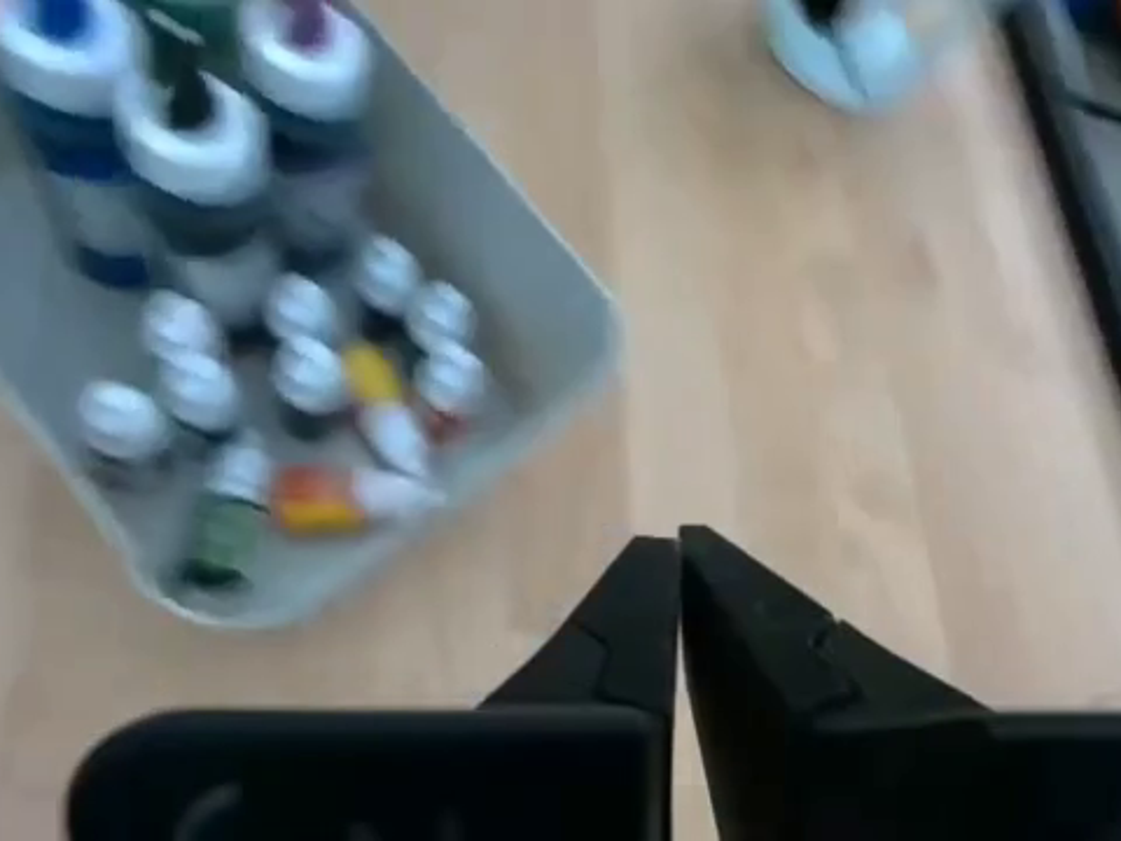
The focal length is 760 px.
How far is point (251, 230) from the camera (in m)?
0.224
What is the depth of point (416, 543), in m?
0.254
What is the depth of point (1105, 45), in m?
2.340
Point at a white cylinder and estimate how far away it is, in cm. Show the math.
Pixel: (855, 47)
Edge pixels: (774, 57), (925, 57)
Apparent size = 925 - 774 = 151 px
True size ≈ 7.9 cm
Depth = focal length · true size / apparent size = 760 · 7.9 / 151 = 39.8 cm
